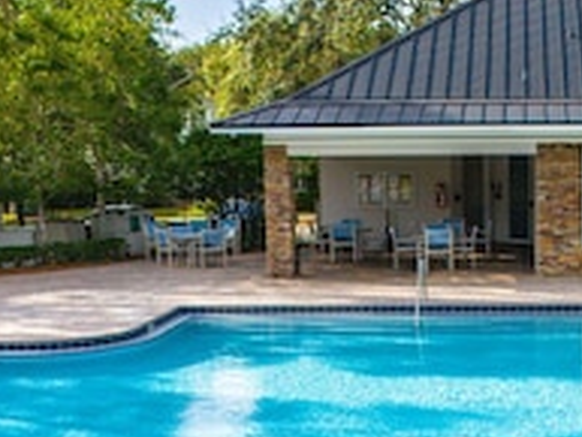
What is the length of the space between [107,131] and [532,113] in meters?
8.03

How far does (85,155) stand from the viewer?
2632 cm

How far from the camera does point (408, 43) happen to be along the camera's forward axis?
24.2 m

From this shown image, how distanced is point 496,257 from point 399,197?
283 cm

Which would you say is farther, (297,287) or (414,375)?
(297,287)

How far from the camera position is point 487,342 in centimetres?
1732

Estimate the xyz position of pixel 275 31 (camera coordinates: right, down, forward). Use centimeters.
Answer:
(-30, -464, 3575)

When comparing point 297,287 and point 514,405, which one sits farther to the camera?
point 297,287

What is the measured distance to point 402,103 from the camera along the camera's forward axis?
886 inches

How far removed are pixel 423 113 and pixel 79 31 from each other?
6.63 m

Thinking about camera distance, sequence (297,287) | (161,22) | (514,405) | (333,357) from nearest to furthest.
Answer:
1. (514,405)
2. (333,357)
3. (297,287)
4. (161,22)

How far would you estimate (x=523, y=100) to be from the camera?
74.0 ft

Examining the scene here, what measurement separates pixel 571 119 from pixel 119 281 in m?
7.73

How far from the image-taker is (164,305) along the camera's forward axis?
1972 centimetres

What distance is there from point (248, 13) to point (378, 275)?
1457 cm

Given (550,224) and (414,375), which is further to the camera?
(550,224)

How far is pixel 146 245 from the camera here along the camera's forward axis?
27.7 m

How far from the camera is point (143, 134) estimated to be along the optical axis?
2636 cm

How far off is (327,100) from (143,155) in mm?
4924

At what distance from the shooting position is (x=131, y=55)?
84.8ft

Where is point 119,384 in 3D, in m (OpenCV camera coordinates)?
(-1.82, 1.80, 15.42)

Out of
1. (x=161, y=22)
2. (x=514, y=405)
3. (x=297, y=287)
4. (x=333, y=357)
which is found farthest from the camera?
(x=161, y=22)

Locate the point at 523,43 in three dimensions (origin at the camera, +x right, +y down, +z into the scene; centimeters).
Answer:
(397, -301, 2381)
